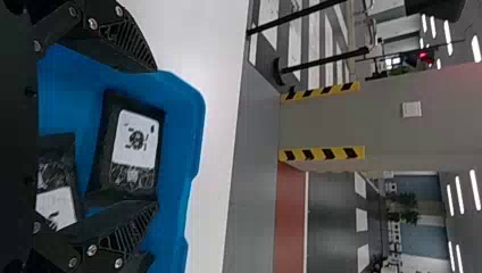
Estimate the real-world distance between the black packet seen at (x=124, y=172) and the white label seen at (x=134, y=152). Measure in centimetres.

I'd say 2.8 centimetres.

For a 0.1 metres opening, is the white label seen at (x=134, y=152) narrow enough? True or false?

True

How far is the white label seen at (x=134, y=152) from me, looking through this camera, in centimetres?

Roughly 30.8 centimetres from the viewpoint.

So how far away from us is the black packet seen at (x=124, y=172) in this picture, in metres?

Depth: 0.291 metres.

